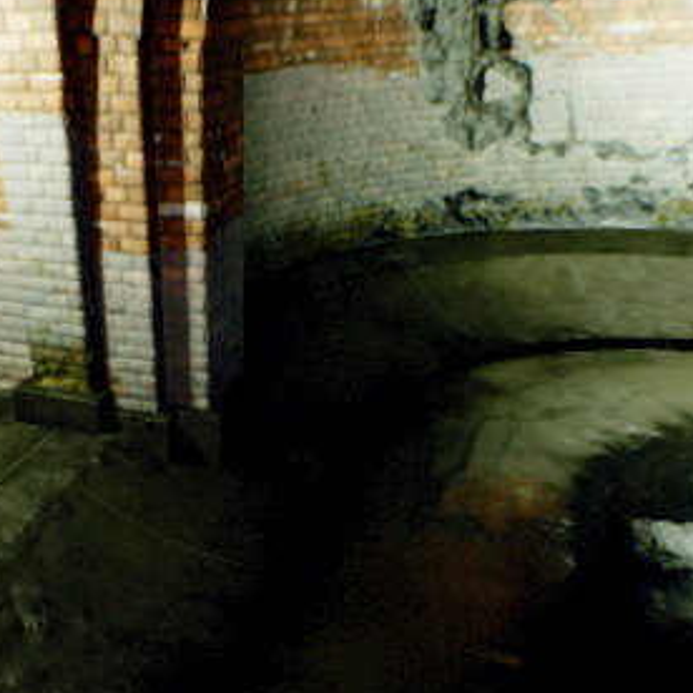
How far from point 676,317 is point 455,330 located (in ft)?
6.85

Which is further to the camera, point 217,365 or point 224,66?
point 217,365

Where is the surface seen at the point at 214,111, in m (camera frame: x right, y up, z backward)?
(-0.77, 1.26, -4.59)

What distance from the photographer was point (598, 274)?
8855 mm

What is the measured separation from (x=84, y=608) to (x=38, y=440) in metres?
1.44

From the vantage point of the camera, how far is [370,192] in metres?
8.09

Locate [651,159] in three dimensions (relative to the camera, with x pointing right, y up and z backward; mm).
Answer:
(2787, 1704, -8875)

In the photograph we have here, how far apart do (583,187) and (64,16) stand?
6056 millimetres

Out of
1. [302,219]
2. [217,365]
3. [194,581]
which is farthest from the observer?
[302,219]

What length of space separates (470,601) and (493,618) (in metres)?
0.16

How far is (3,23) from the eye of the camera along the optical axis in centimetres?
412

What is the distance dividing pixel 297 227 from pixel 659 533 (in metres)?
4.03

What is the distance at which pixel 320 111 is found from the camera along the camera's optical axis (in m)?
7.32

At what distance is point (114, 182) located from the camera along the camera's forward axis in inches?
177

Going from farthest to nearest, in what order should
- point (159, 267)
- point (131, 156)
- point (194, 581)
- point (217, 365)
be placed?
point (217, 365)
point (159, 267)
point (131, 156)
point (194, 581)

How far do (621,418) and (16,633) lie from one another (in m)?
4.87

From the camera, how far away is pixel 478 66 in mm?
8229

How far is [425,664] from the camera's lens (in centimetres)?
392

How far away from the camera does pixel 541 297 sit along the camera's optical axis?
336 inches

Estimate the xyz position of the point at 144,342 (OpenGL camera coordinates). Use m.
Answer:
(-1.25, 0.02, -4.80)

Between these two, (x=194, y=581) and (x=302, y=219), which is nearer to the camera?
(x=194, y=581)

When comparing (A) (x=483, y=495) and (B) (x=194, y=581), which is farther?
(A) (x=483, y=495)

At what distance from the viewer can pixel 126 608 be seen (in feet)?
12.4
